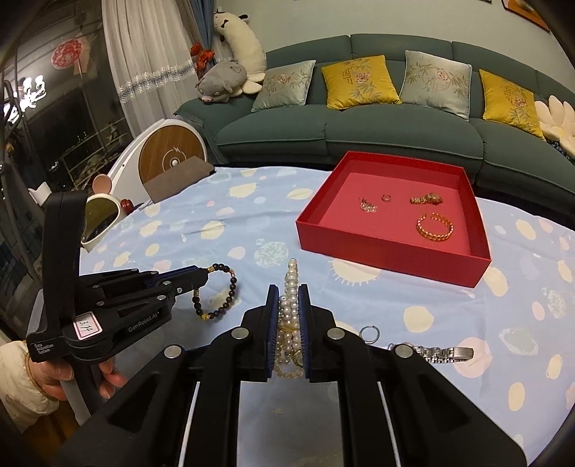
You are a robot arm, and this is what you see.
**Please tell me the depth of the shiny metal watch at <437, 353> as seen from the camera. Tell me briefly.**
It's roughly 153 mm from the lens.

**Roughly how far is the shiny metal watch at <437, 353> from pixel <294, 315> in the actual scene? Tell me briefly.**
Looks like 162 mm.

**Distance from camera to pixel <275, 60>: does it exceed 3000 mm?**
no

